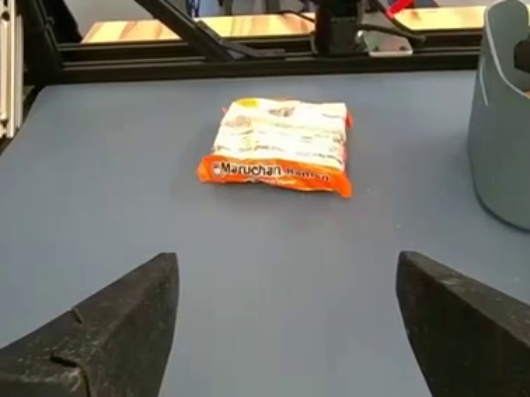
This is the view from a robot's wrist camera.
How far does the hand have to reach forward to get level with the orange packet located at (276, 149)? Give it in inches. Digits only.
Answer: 11.0
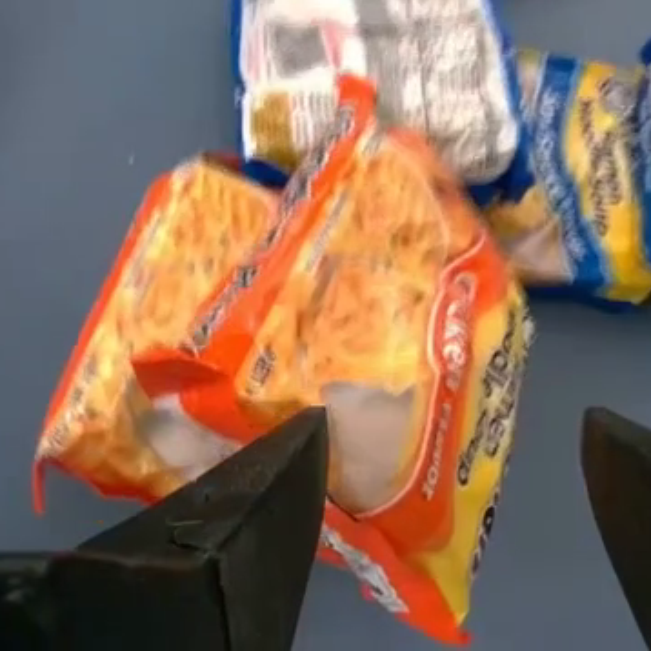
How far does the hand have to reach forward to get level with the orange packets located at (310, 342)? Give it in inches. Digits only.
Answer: 0.9
